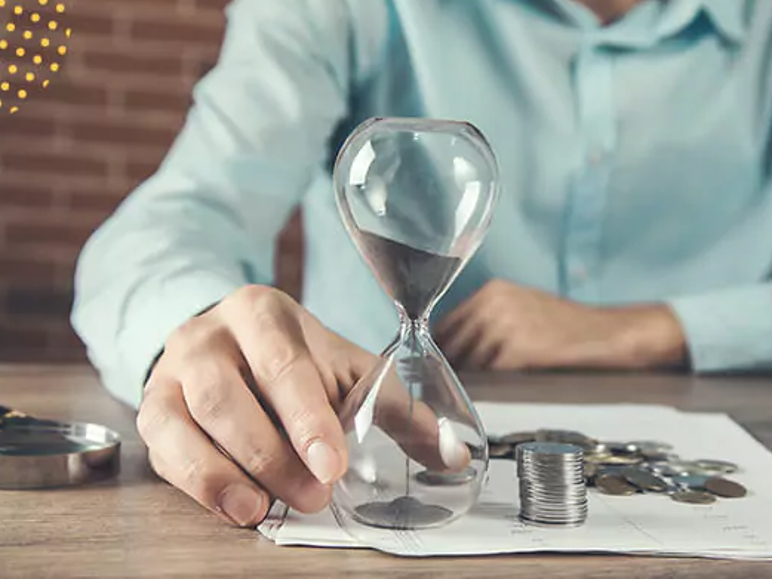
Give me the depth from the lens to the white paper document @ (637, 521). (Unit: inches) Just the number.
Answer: 23.5
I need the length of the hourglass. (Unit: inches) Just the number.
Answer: 4.8
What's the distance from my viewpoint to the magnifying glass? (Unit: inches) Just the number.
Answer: 25.5
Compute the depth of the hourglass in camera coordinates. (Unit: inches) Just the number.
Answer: 22.5
